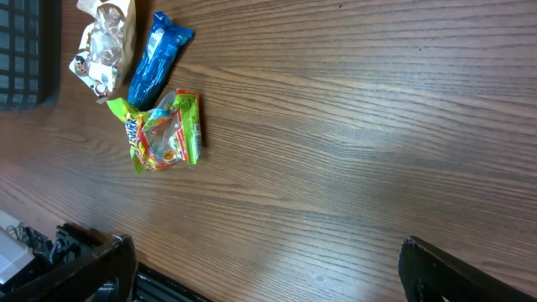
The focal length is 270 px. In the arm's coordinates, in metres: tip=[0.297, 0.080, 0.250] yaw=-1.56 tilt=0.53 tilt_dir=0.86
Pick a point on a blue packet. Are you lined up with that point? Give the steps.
Blue packet: at (170, 36)
Going straight down, the gripper lands at: (352, 161)
Gap right in the picture ≈ -0.257 m
Gap up in the picture ≈ 0.172 m
Picture right, in the arm's axes = (cos(yaw), sin(yaw)) = (cos(-1.56), sin(-1.56)) = (0.011, -1.000)
Picture up, in the arm's axes = (-sin(yaw), cos(yaw)) = (1.000, 0.011)
Move = gap right · picture right + gap up · picture up = -0.257 · (0.011, -1.000) + 0.172 · (1.000, 0.011) = (0.169, 0.259) m
Target = tip + move = (0.297, 0.080) + (0.169, 0.259) = (0.466, 0.339) m
Length of the move = √(0.169² + 0.259²) = 0.309 m
Lined up (within 0.02 m)? 0.309 ≥ 0.02, so no
